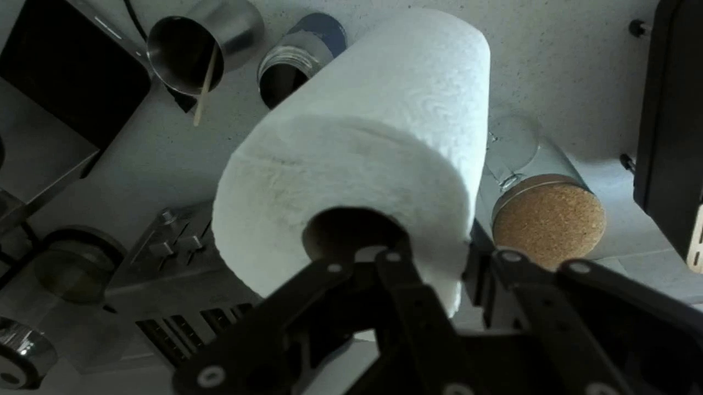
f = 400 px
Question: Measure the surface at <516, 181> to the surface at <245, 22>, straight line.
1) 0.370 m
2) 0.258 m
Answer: 1

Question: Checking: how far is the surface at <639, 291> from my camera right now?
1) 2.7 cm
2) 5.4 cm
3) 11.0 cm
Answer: 3

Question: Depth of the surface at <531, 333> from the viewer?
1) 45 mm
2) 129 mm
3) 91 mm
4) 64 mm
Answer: 3

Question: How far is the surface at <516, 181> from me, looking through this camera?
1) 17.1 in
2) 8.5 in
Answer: 1

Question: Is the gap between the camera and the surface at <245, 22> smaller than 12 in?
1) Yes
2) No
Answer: 2

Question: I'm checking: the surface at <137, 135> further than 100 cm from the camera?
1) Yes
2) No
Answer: 2

